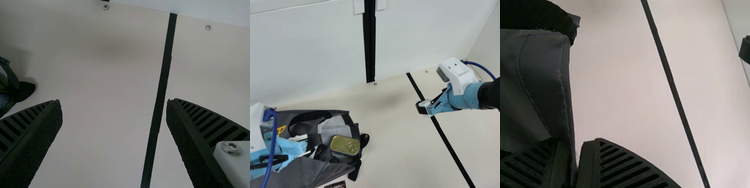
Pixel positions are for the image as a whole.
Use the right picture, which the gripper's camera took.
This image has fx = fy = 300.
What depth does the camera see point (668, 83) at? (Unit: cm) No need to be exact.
59 centimeters.
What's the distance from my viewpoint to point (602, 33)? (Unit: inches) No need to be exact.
20 inches.
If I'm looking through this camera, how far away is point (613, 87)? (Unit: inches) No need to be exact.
19 inches.
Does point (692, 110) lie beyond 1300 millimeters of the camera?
No.
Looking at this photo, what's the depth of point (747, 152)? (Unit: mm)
719 millimeters.
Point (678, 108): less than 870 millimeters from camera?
Yes.
